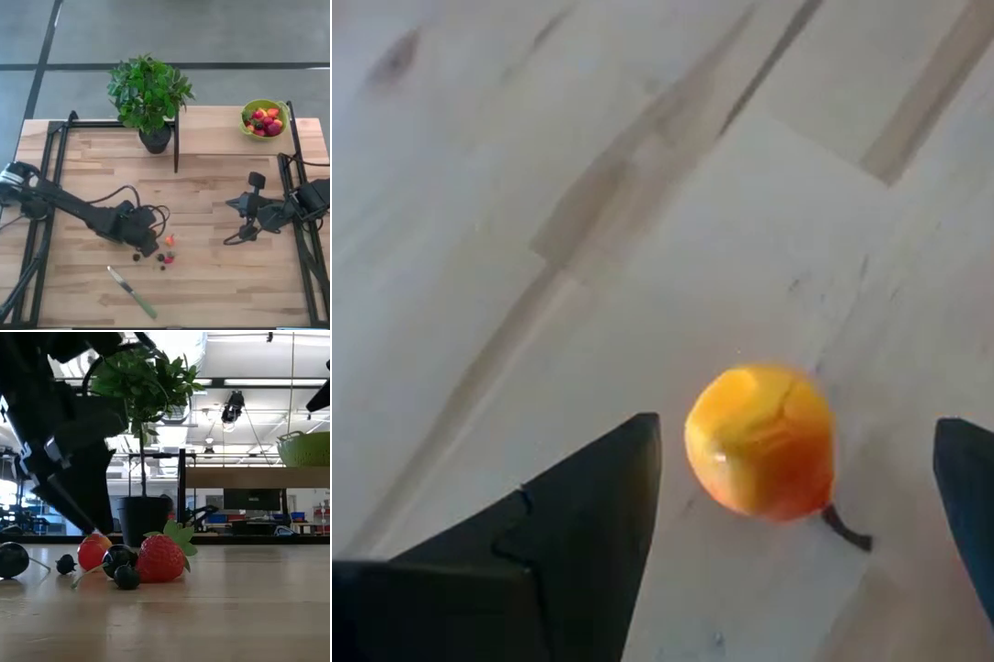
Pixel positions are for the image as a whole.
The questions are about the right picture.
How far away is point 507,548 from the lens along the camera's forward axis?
63 mm

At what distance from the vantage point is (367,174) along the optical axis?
16.3 centimetres

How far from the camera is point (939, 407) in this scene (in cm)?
13.2

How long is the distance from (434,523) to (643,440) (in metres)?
0.074

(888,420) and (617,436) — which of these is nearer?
(617,436)

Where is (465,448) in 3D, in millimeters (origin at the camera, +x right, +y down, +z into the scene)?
(-45, 27, 146)

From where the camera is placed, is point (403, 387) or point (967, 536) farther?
point (403, 387)

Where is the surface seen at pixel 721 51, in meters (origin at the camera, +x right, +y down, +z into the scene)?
(0.016, -0.074, 0.157)

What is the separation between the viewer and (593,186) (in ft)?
0.506

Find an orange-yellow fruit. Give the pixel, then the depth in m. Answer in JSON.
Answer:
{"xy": [763, 441], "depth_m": 0.113}

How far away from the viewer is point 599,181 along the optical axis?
0.154 m

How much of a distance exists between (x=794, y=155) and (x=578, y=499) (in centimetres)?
10.8

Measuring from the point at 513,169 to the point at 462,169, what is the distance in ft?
0.043

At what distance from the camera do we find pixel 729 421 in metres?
0.116

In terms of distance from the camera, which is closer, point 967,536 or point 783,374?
point 967,536

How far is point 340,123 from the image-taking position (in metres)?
0.167

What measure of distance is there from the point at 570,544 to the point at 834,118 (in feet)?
0.412

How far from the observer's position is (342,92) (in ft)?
0.552
